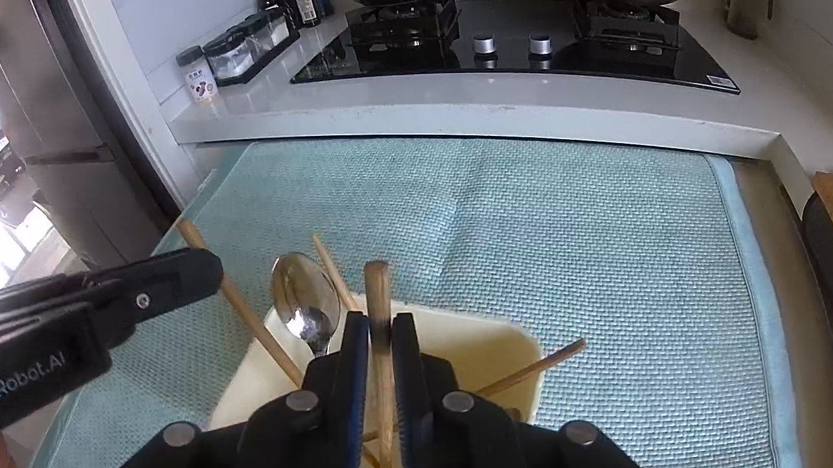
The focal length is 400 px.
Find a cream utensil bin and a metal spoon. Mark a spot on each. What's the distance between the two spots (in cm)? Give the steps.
Cream utensil bin: pixel (460, 322), depth ~ 20.7 cm
Metal spoon: pixel (306, 294), depth ~ 22.3 cm
Gap across the image ~ 8.7 cm
Depth gap = 22.3 - 20.7 = 1.6 cm
Total distance = sqrt(gap across the image**2 + depth gap**2) = sqrt(8.7**2 + 1.6**2) = 8.8 cm
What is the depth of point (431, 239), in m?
0.420
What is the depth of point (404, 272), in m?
0.397
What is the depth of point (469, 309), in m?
0.347
